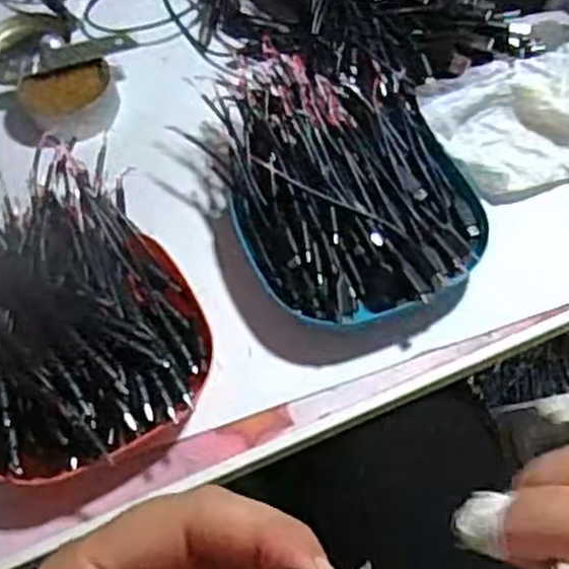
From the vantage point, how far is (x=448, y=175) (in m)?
0.484

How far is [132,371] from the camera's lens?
41.3cm

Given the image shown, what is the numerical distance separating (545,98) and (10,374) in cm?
35.1

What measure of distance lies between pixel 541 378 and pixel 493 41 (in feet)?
1.662

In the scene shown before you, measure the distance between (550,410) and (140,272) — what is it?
387 mm

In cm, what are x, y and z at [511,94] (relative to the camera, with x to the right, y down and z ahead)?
(14.2, -11.9, 49.7)

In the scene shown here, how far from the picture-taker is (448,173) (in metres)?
0.484

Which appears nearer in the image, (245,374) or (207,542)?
(207,542)

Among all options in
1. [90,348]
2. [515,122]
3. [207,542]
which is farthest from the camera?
[515,122]

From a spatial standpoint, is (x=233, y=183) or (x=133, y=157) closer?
(x=233, y=183)

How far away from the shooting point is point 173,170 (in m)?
0.535

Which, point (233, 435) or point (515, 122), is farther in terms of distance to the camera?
point (515, 122)

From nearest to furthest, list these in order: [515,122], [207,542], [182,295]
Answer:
[207,542], [182,295], [515,122]

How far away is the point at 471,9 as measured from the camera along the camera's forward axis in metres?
0.541

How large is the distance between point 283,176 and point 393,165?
0.216 feet

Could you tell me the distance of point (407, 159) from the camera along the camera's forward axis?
48.4 cm

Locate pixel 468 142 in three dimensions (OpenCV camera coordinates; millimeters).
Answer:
(115, -89, 501)

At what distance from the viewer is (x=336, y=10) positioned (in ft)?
1.792

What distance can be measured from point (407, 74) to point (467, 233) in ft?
0.390

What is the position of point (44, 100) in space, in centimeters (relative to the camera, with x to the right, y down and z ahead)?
(-16.4, -12.6, 55.4)

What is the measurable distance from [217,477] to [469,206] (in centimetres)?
21.2

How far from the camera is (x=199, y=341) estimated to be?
437 millimetres

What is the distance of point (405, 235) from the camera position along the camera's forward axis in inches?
18.09
